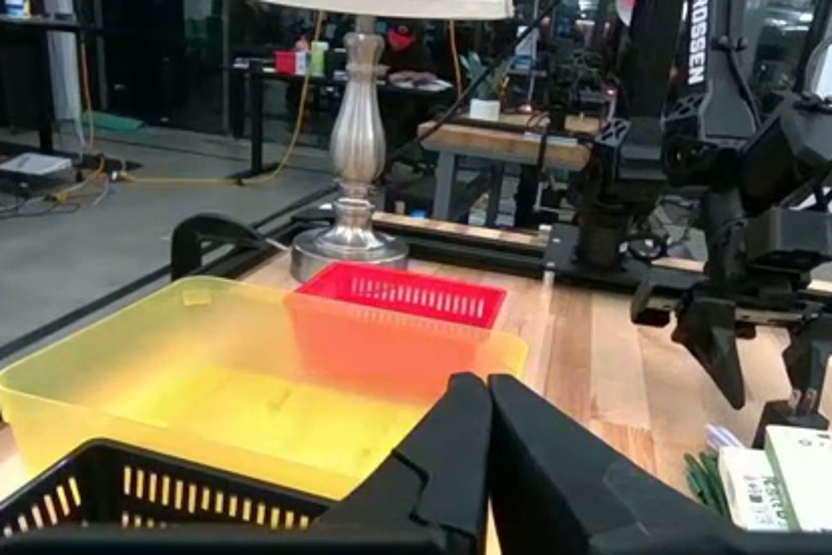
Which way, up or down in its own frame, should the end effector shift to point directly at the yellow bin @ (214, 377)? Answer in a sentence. For pointing at the yellow bin @ (214, 377), the required vertical shift in the gripper's own frame is down.
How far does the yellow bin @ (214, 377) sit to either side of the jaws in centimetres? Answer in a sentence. The left-right offset of the yellow bin with respect to the end effector is 17.0 cm to the left.
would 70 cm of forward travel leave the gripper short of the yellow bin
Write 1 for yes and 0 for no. 0
